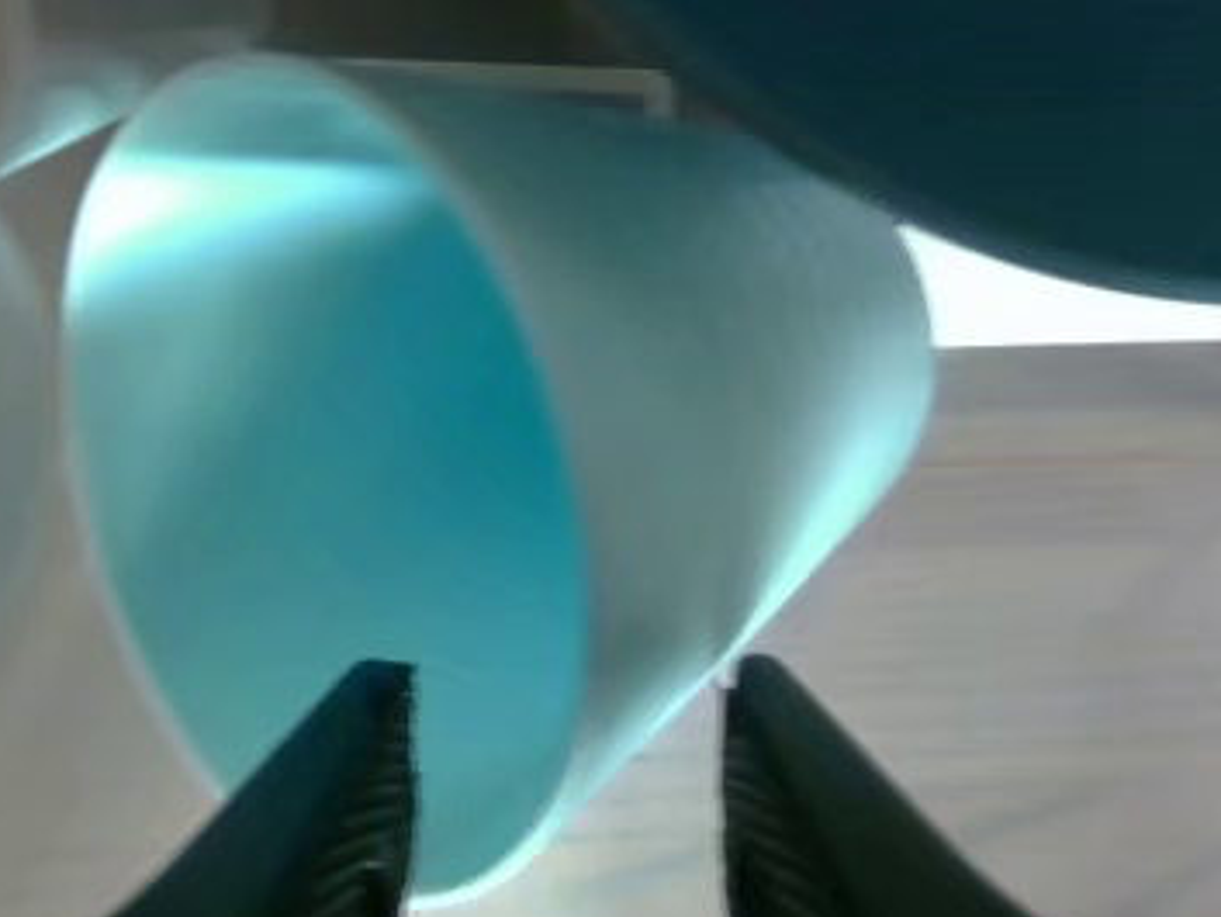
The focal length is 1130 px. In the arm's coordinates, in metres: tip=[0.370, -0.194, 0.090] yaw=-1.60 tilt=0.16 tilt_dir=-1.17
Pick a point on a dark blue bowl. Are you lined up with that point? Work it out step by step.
Dark blue bowl: pixel (1191, 25)
Where the gripper would land: (449, 297)
Error right in the image ≈ 0.076 m
Error up in the image ≈ 0.051 m
Image right, in the arm's axes = (cos(yaw), sin(yaw)) = (cos(-1.60), sin(-1.60)) = (-0.029, -1.000)
Image up, in the arm's axes = (-sin(yaw), cos(yaw)) = (1.000, -0.029)
Move = error right × image right + error up × image up = 0.076 × (-0.029, -1.000) + 0.051 × (1.000, -0.029) = (0.049, -0.077) m
Goal = tip + move = (0.370, -0.194) + (0.049, -0.077) = (0.419, -0.271) m
Distance to move = √(0.049² + (-0.077)²) = 0.091 m
Lined up (within 0.02 m)? 0.091 ≥ 0.02, so no
